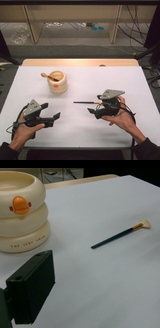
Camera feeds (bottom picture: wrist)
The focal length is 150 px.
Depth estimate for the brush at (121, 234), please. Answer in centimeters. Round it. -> 29 centimeters
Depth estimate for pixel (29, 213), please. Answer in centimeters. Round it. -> 21 centimeters
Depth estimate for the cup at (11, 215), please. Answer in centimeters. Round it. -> 20 centimeters
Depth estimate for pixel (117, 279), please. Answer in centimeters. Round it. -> 21 centimeters
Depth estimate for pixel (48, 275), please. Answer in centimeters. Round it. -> 9 centimeters
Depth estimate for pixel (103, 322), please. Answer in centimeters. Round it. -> 17 centimeters
